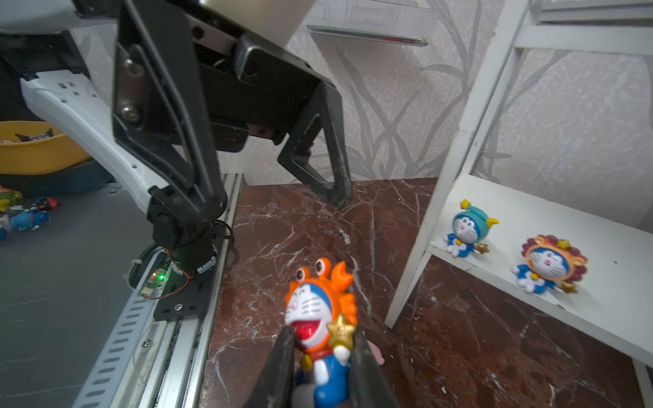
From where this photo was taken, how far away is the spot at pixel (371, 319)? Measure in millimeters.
Close to 348 millimeters.
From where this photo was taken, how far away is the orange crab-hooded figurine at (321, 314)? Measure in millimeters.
Close to 87 millimeters.
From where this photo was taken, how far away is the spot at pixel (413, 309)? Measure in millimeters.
Close to 363 millimeters.
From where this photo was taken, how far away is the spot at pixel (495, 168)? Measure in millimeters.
Close to 690 millimeters.
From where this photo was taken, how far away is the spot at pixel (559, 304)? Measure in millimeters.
Close to 190 millimeters.
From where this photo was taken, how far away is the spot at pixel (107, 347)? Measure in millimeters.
Close to 298 millimeters.
